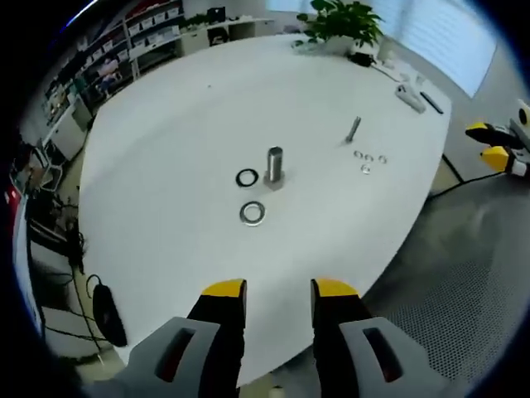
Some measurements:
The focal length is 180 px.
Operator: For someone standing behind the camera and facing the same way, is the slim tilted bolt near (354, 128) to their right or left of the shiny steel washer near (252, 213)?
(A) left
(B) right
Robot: (B)
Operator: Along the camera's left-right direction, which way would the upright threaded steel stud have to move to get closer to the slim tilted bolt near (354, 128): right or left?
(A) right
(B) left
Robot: (A)
